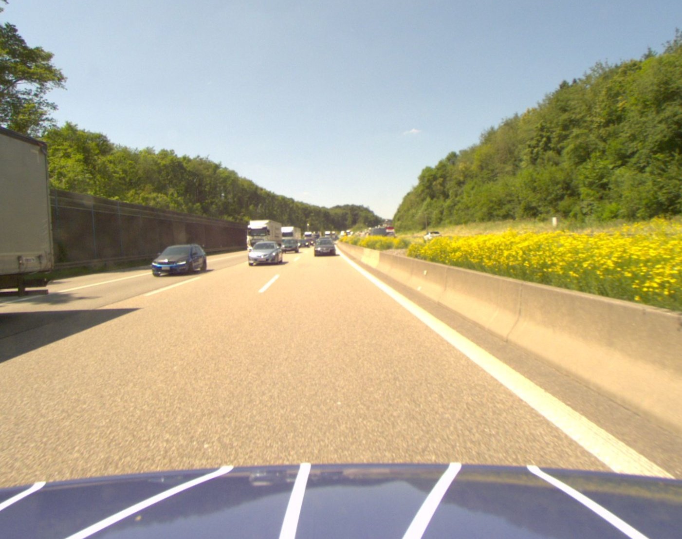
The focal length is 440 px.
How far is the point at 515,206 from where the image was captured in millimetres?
71730

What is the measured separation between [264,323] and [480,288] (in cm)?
406

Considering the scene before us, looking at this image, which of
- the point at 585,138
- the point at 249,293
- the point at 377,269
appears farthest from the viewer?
the point at 585,138

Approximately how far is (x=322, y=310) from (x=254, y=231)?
1791 inches

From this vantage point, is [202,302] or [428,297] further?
[202,302]

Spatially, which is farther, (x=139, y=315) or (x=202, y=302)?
(x=202, y=302)

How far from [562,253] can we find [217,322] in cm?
630

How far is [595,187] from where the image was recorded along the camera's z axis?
45.9 meters

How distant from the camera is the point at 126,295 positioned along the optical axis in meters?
13.9

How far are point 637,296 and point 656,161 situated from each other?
52.0 metres

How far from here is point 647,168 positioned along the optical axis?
2034 inches

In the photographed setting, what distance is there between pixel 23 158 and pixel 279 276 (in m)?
11.1

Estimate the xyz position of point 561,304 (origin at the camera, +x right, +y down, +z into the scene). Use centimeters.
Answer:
(254, 39, 546)

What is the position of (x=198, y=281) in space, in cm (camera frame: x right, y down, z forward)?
(-600, 48, 1805)

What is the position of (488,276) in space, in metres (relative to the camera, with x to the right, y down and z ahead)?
(2.63, 0.10, 8.30)

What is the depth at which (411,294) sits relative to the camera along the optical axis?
40.5 ft

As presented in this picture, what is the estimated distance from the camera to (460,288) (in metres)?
8.73

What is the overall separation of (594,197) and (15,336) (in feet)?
172

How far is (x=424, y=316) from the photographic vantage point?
9.12 metres

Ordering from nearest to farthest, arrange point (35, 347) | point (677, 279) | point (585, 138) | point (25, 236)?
point (677, 279), point (35, 347), point (25, 236), point (585, 138)

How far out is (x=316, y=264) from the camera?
2672 centimetres

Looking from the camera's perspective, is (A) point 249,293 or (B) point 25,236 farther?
(A) point 249,293

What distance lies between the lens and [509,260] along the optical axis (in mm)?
7414
